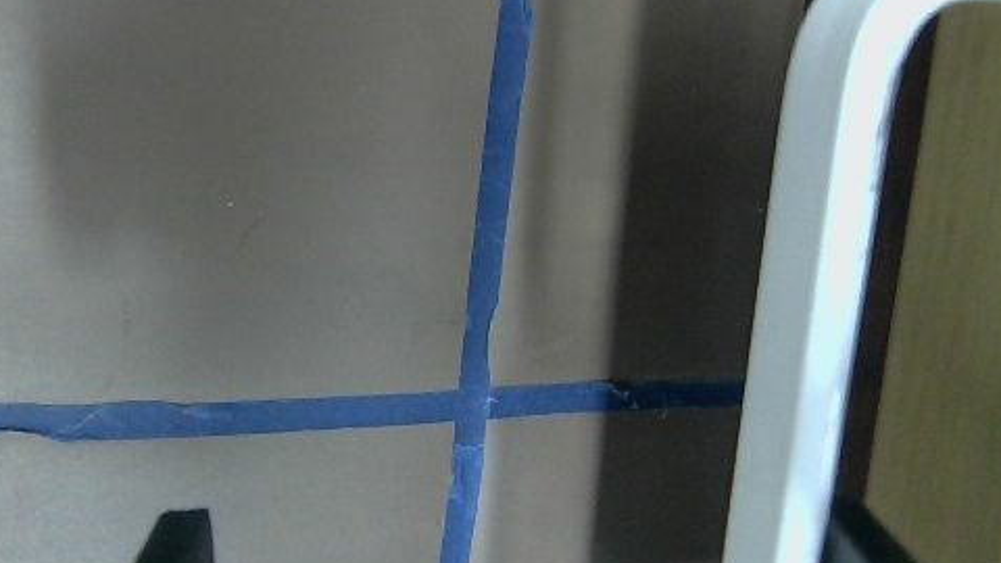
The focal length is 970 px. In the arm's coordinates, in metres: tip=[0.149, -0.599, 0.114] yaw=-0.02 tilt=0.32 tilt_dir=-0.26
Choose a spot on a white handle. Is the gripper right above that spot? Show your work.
White handle: at (870, 9)
Spot straight below the gripper: (341, 307)
Gap right in the image ≈ 0.076 m
Gap up in the image ≈ 0.083 m
Image right, in the arm's axes = (cos(yaw), sin(yaw)) = (cos(-0.02), sin(-0.02)) = (1.000, -0.020)
Image up, in the arm's axes = (-sin(yaw), cos(yaw)) = (0.020, 1.000)
Move = gap right × image right + gap up × image up = 0.076 × (1.000, -0.020) + 0.083 × (0.020, 1.000) = (0.078, 0.081) m
New position = tip + move = (0.149, -0.599) + (0.078, 0.081) = (0.227, -0.518) m
Distance to move = √(0.078² + 0.081²) = 0.112 m
Lined up (within 0.02 m)? 0.112 ≥ 0.02, so no
